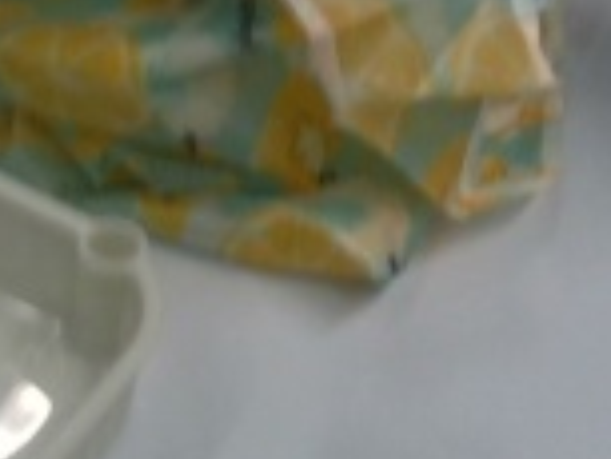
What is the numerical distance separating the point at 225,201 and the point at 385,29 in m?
0.070

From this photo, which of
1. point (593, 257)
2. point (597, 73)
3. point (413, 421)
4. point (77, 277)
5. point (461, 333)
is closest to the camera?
point (77, 277)

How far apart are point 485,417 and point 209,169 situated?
0.103 metres

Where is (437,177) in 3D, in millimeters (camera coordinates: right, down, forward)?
(38, -15, 253)

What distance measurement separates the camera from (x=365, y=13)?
0.215 metres

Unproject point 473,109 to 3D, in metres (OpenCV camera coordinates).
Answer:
(0.046, -0.033, 0.241)

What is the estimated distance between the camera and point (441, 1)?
231 mm

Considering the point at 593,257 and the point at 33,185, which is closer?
the point at 33,185

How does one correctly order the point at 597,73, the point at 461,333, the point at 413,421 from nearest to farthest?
the point at 413,421 < the point at 461,333 < the point at 597,73

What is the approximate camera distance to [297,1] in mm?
202

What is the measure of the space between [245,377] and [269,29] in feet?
0.298

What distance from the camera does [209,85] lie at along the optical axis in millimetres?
221

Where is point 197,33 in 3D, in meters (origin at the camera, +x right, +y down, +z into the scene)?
(-0.027, -0.049, 0.216)

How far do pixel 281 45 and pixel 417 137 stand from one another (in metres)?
0.049

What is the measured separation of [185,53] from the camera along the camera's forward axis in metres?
0.215

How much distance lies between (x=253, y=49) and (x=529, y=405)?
0.405ft

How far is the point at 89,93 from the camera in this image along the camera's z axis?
0.735 ft

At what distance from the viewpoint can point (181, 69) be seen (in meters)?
0.216

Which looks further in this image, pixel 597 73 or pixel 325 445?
pixel 597 73

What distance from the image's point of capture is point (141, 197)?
256 millimetres

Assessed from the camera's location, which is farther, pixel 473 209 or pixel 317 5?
pixel 473 209

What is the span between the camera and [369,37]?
0.217m

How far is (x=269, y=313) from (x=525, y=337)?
0.078m
